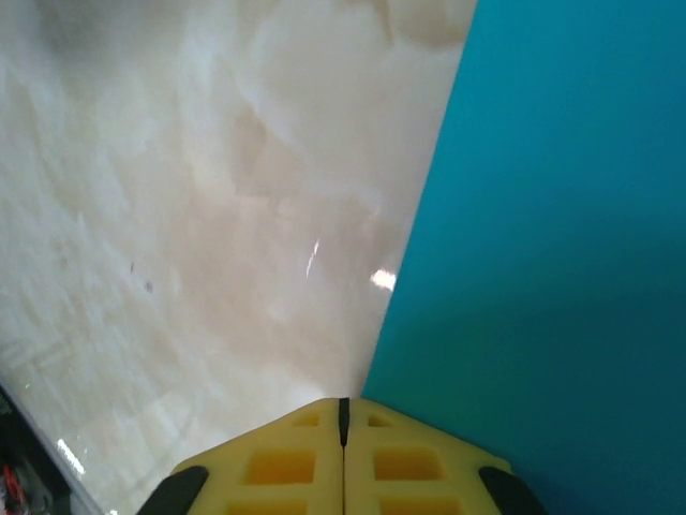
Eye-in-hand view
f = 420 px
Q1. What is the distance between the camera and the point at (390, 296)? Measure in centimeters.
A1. 8 centimeters.

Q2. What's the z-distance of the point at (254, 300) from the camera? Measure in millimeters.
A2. 108 millimeters.

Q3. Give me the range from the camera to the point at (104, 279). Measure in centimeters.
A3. 16 centimeters.

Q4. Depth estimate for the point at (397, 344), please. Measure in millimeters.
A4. 82 millimeters.

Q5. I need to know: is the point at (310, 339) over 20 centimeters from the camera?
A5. Nope.

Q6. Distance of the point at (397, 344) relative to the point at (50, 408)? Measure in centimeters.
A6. 25 centimeters.

